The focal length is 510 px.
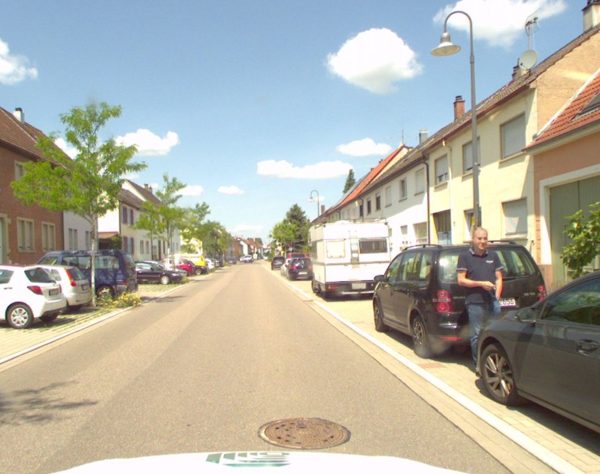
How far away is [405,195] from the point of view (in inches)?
1310

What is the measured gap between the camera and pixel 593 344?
3.96 meters

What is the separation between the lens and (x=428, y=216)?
93.9ft

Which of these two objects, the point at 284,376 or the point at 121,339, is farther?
the point at 121,339

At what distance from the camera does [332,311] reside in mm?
14307

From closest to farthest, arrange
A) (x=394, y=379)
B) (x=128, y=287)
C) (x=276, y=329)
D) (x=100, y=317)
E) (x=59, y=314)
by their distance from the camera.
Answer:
(x=394, y=379)
(x=276, y=329)
(x=59, y=314)
(x=100, y=317)
(x=128, y=287)

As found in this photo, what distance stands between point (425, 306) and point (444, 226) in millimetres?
20599

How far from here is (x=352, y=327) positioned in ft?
37.1

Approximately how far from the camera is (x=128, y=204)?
161ft

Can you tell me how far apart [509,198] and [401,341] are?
12276mm

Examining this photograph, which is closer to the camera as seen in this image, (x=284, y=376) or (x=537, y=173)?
(x=284, y=376)

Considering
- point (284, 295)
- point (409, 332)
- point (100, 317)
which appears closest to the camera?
point (409, 332)

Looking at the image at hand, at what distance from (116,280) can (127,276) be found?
1.42ft

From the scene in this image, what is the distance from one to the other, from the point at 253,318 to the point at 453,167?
15.0 meters

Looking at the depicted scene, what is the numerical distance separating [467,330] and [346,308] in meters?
8.25

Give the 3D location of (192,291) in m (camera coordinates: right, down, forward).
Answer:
(-5.24, 2.60, 23.96)

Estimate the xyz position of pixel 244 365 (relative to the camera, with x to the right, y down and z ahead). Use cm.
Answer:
(-82, 181, 718)

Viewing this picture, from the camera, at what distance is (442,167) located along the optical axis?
26.5 m

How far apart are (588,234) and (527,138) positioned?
372 inches

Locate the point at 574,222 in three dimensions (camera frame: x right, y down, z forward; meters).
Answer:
(4.81, -0.23, 9.86)

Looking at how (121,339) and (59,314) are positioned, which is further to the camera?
(59,314)

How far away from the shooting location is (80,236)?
34673 mm

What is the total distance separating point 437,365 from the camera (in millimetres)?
7187
